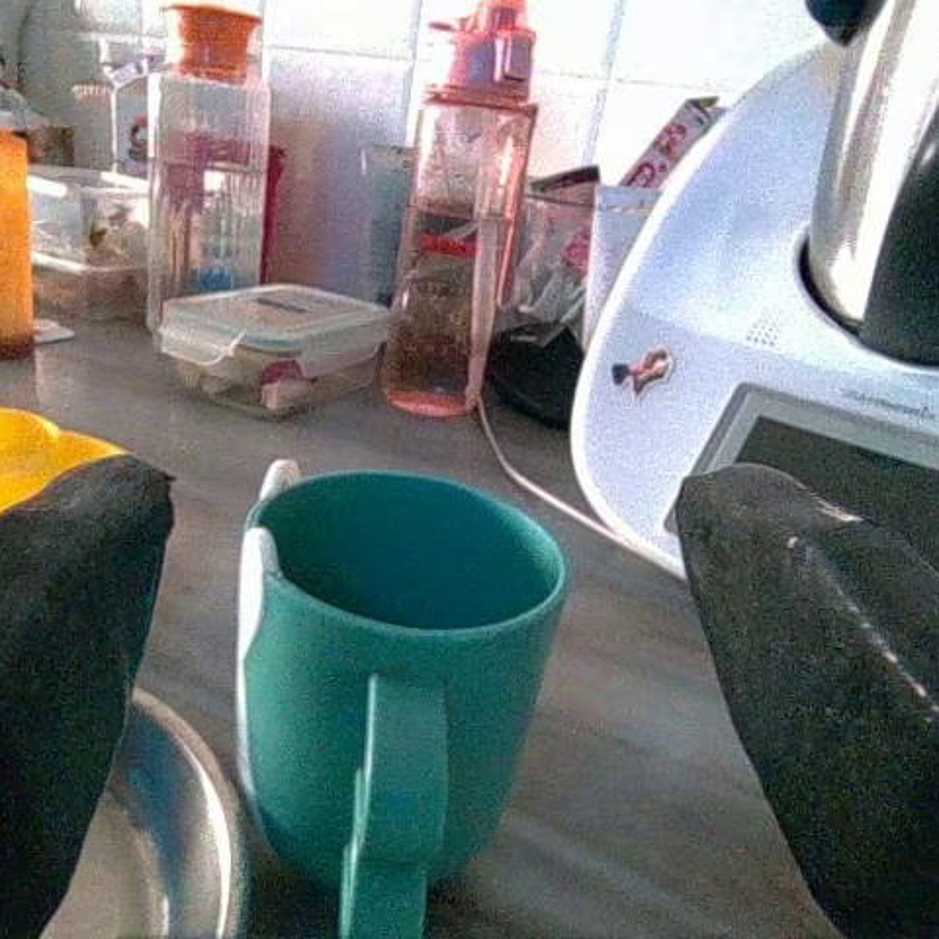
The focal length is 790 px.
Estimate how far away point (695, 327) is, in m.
0.396
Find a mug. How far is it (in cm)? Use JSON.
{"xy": [400, 656], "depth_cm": 16.2}
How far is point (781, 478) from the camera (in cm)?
8.9
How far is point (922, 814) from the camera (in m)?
0.060
